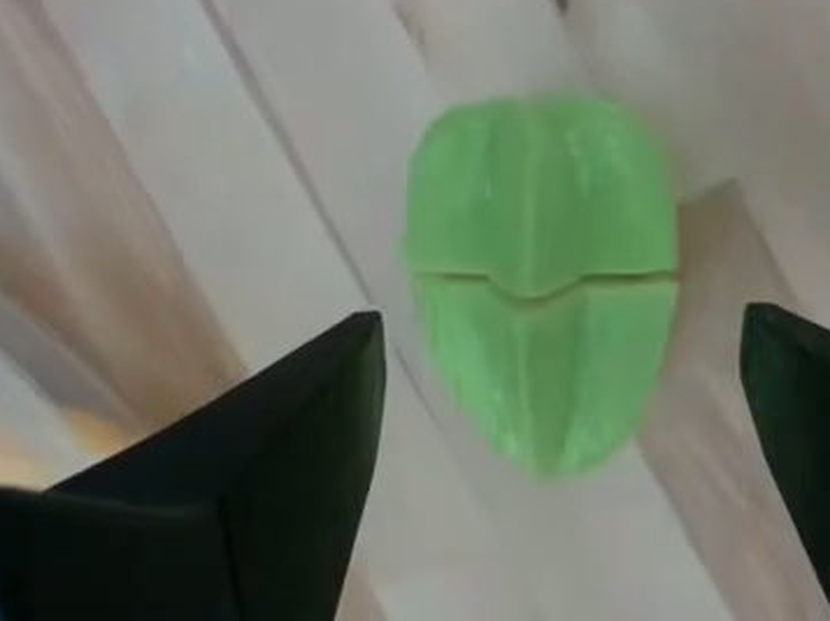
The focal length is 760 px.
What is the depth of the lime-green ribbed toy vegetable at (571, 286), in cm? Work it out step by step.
True size ≈ 4.9 cm
Edges: (417, 286), (675, 286)
Apparent size = 675 - 417 = 258 px
Depth = focal length * true size / apparent size = 760 * 4.9 / 258 = 14.4 cm
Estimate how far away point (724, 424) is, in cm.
16.6
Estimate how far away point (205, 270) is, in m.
0.20
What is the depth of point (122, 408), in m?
0.21
